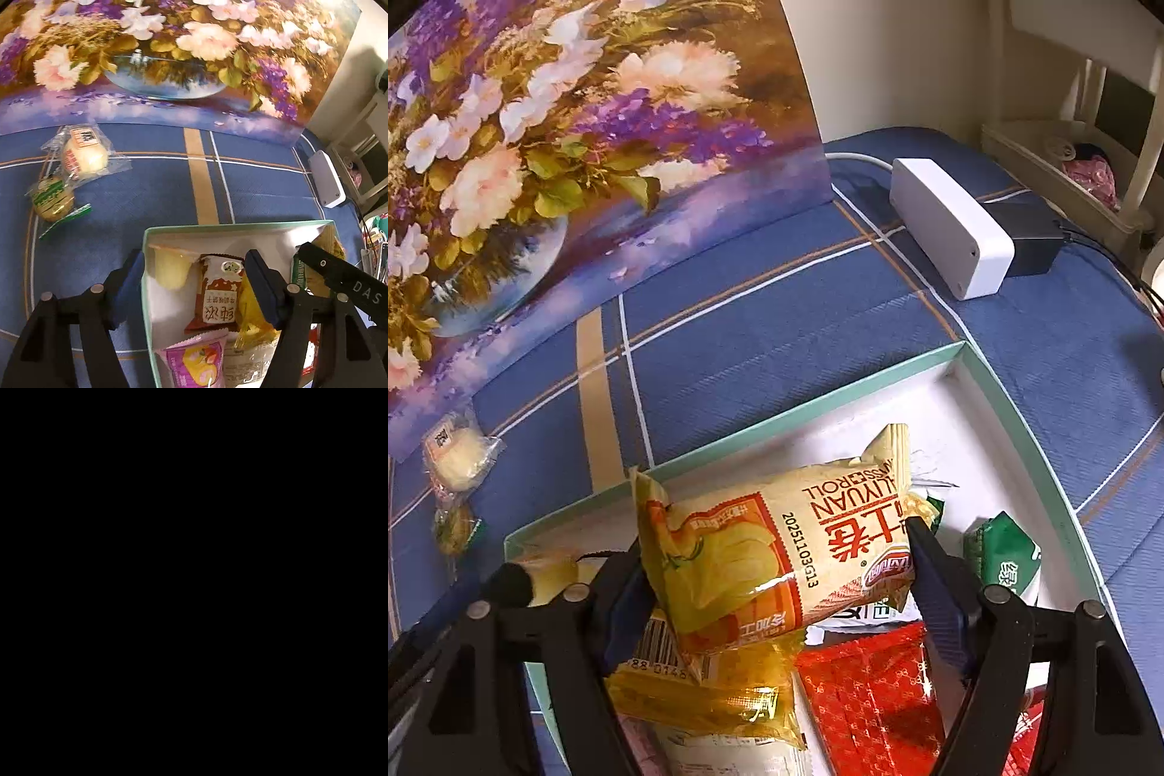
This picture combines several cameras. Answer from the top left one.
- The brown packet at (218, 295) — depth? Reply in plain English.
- Its depth is about 14.6 cm.
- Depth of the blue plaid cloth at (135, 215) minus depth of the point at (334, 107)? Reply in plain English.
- Roughly -17.8 cm.
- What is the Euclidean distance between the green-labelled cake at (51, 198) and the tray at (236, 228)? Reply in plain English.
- Around 20.2 cm.
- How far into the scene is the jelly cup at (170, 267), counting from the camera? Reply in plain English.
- It's roughly 15.0 cm from the lens.
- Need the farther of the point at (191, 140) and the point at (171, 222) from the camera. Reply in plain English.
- The point at (191, 140), it's more distant.
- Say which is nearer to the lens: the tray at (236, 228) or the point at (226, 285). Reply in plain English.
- Should be the point at (226, 285).
